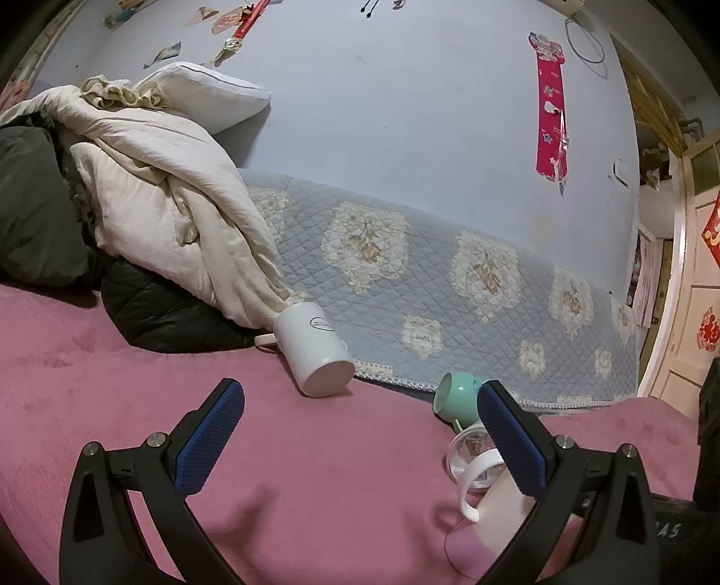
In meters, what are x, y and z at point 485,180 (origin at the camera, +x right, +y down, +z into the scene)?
(0.354, -0.335, 0.660)

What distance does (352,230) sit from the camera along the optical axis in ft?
1.98

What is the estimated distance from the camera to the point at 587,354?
556 millimetres

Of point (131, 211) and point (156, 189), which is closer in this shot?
point (131, 211)

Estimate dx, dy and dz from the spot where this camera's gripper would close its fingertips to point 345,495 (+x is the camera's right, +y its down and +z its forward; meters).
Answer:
(-0.010, 0.123, 0.054)

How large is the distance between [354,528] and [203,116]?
31.75 inches

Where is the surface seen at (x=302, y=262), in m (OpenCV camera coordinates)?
(-0.123, -0.085, 0.593)

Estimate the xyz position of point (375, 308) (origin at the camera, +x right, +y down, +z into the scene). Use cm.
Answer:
(3.5, 1.6, 57.5)

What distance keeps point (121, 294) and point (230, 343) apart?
17.6cm

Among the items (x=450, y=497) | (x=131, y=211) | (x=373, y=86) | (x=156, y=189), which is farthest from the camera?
(x=373, y=86)

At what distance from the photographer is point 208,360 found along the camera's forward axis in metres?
0.31

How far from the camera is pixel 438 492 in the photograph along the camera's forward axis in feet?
0.69

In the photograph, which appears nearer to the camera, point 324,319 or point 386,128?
point 324,319

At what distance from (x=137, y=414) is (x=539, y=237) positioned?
92.2 centimetres

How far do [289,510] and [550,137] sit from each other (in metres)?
1.06

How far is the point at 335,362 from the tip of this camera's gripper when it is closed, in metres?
0.19

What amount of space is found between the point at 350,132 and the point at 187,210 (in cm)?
52.1

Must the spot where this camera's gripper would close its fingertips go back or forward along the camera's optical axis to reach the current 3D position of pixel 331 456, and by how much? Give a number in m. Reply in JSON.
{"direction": "forward", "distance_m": 0.101}

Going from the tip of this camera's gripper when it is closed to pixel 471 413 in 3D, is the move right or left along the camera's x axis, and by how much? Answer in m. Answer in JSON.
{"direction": "right", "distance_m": 0.165}

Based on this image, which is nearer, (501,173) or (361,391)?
(361,391)

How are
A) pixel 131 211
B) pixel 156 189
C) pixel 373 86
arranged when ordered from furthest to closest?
pixel 373 86, pixel 156 189, pixel 131 211

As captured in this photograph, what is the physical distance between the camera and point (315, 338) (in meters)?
0.34

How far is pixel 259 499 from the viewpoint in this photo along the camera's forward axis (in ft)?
0.49

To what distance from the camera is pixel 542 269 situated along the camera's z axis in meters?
0.60

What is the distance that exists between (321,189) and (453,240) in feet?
1.09

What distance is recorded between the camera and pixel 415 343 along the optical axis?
550 millimetres

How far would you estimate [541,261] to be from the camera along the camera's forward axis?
60.1 centimetres
